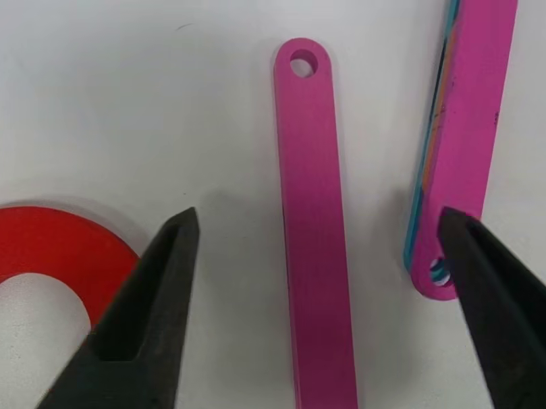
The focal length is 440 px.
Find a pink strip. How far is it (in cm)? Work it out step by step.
Position in the image: (324, 370)
Edge pixels: (286, 250), (344, 245)
Size in the image = √((344 - 286)² + (250 - 245)²) = 58 px
Physical size ≈ 1.8 cm
Depth = focal length × physical size / size in the image = 440 × 1.8 / 58 = 13.7 cm
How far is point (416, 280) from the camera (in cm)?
13.4
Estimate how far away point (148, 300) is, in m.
0.089
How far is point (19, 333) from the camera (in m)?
0.120
